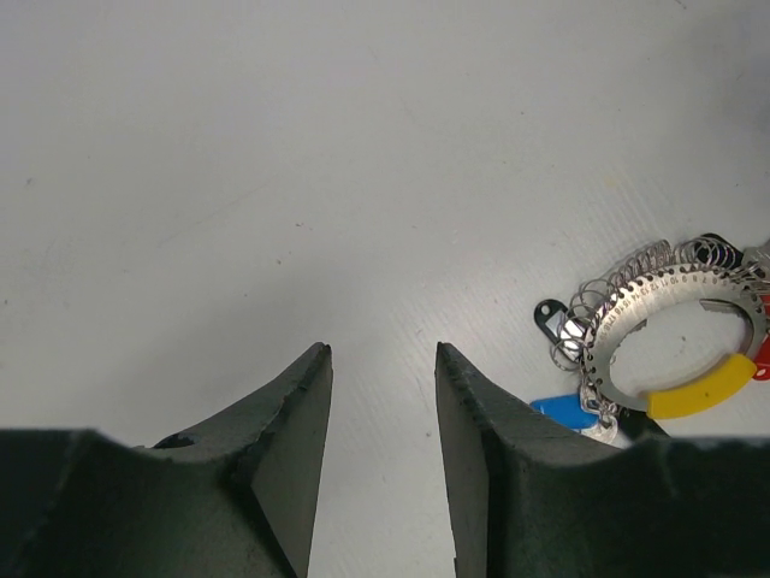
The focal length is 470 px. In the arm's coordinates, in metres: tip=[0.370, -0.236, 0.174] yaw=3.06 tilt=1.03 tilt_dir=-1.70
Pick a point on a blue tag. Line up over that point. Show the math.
Blue tag: at (562, 408)
Where the gripper would land: (370, 359)
Error right in the picture ≈ 0.124 m
Error up in the picture ≈ -0.031 m
Picture right, in the arm's axes = (cos(yaw), sin(yaw)) = (cos(3.06), sin(3.06)) = (-0.997, 0.082)
Picture up, in the arm's axes = (-sin(yaw), cos(yaw)) = (-0.082, -0.997)
Move = error right × picture right + error up × picture up = 0.124 × (-0.997, 0.082) + (-0.031) × (-0.082, -0.997) = (-0.121, 0.041) m
Target = tip + move = (0.370, -0.236) + (-0.121, 0.041) = (0.249, -0.195) m
Length of the move = √((-0.121)² + 0.041²) = 0.128 m
Already lined up (within 0.02 m)? 0.128 ≥ 0.02, so no
